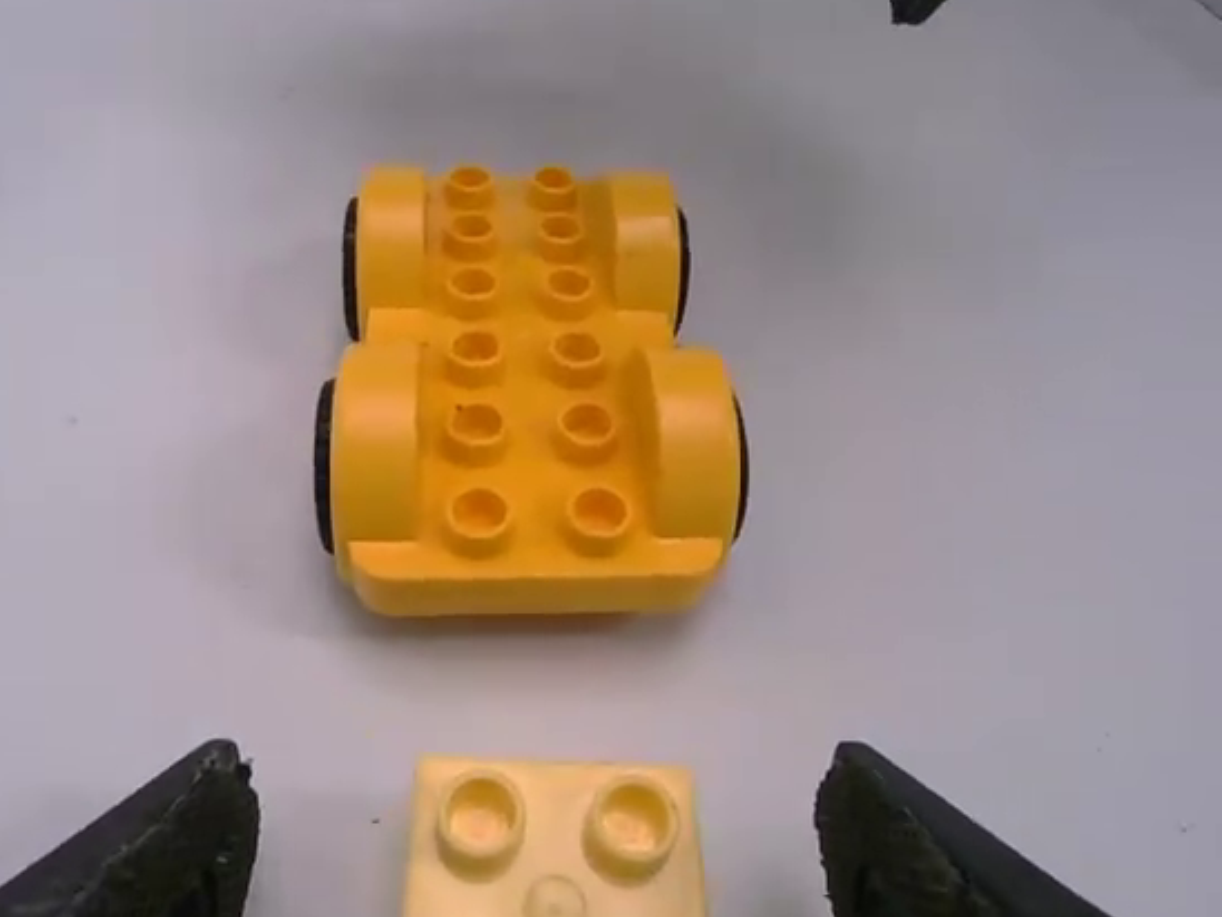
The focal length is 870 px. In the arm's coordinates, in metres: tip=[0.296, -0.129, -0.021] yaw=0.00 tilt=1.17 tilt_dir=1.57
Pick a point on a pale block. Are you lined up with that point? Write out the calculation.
Pale block: pixel (558, 882)
Going straight down, the gripper lands at: (531, 800)
Error right in the picture ≈ 0.002 m
Error up in the picture ≈ -0.008 m
Picture right, in the arm's axes = (cos(yaw), sin(yaw)) = (cos(0.00), sin(0.00)) = (1.000, 0.000)
Picture up, in the arm's axes = (-sin(yaw), cos(yaw)) = (0.000, 1.000)
Move = error right × picture right + error up × picture up = 0.002 × (1.000, 0.000) + (-0.008) × (0.000, 1.000) = (0.002, -0.008) m
Goal = tip + move = (0.296, -0.129) + (0.002, -0.008) = (0.298, -0.137) m
Distance to move = √(0.002² + (-0.008)²) = 0.008 m
Lined up (within 0.02 m)? 0.008 < 0.02, so yes
